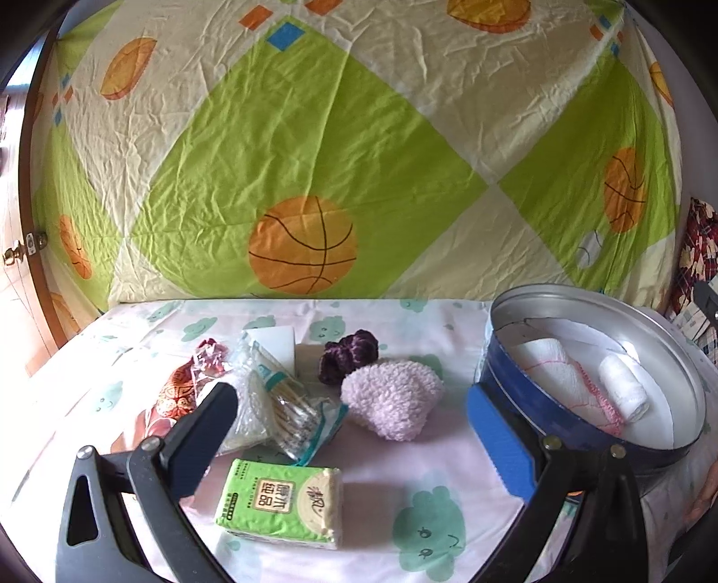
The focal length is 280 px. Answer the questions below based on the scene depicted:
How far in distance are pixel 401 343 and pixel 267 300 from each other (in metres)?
0.216

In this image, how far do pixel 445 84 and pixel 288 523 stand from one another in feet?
1.381

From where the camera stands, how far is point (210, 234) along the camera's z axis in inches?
13.25

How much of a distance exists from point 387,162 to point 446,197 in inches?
3.44

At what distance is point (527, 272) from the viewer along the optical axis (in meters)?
0.362

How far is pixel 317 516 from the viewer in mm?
112

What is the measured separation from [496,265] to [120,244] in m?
0.628

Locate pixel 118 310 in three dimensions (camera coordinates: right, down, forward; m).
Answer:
(-0.475, 0.008, 0.411)

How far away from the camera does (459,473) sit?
0.154 metres

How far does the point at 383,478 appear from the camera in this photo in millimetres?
158

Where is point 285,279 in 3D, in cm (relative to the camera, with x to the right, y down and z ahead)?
(-9.3, -3.8, 38.1)

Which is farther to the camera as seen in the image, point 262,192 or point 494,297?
point 494,297

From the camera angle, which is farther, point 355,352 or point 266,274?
point 266,274

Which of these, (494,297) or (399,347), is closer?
(399,347)

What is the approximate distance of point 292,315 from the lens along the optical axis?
373 millimetres

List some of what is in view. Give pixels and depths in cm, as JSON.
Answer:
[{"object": "tissue pack", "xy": [281, 502], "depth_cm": 11.9}]

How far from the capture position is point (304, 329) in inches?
13.30

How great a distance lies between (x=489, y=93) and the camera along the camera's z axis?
0.750 ft
